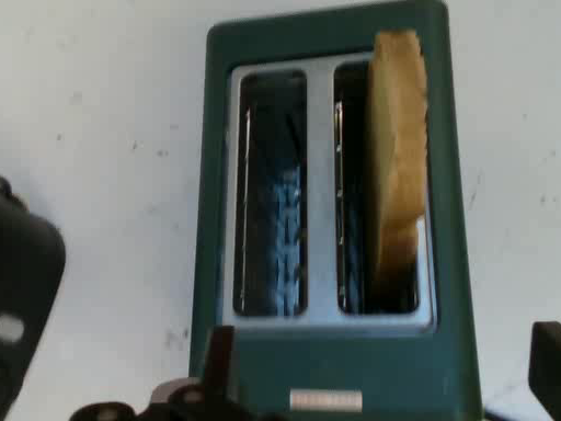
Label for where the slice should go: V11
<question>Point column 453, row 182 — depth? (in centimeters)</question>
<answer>approx. 30.2 cm</answer>
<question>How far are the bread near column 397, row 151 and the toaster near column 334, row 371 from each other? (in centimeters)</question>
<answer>approx. 9.7 cm</answer>
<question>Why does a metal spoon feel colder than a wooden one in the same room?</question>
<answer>Metal conducts heat away from your hand faster than wood does.</answer>
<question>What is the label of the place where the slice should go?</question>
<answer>V11</answer>
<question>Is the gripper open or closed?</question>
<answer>It looks open.</answer>
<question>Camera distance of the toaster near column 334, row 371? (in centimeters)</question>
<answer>approx. 28.2 cm</answer>
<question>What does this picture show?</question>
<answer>A dark green toaster with a slice of bread sticking out of one of its two slots, seen from above on a pale, marked surface.</answer>
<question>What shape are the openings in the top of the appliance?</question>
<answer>They are long, narrow rectangles with rounded corners.</answer>
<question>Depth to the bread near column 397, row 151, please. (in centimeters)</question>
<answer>approx. 25.9 cm</answer>
